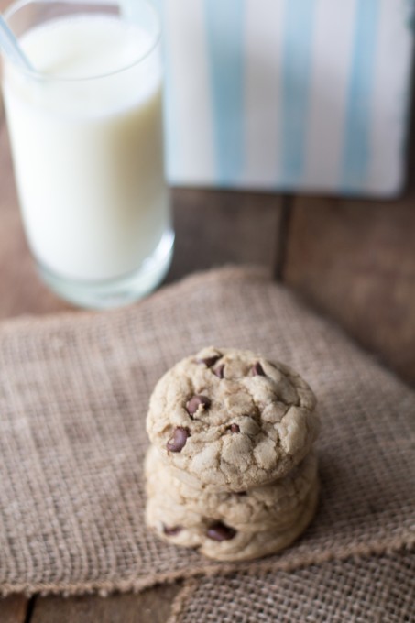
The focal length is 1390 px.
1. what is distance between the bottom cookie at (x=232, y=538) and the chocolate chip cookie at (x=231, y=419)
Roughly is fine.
6 centimeters
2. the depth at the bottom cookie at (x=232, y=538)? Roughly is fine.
58 centimeters
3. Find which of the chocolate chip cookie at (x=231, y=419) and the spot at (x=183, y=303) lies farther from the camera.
the spot at (x=183, y=303)
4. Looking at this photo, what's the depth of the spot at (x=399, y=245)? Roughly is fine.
77 centimeters
